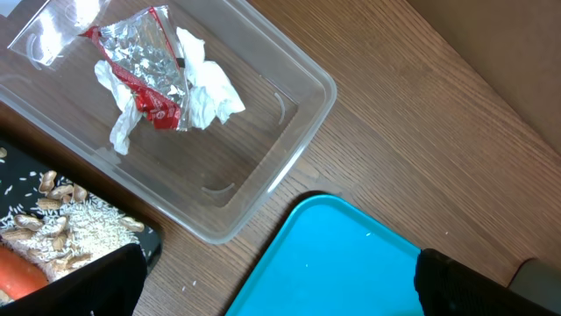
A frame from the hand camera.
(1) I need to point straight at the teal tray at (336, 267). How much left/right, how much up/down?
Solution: 7.0cm to the right and 21.4cm down
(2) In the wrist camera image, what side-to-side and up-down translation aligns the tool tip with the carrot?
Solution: 26.1cm to the left and 16.0cm down
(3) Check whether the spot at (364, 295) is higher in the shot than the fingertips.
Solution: no
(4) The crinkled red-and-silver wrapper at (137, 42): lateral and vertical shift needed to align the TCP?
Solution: 13.9cm to the left and 5.3cm up
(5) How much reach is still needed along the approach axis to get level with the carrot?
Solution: approx. 13.1cm
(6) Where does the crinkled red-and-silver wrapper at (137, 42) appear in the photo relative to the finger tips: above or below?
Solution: above
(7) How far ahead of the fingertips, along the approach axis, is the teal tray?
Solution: approx. 19.6cm
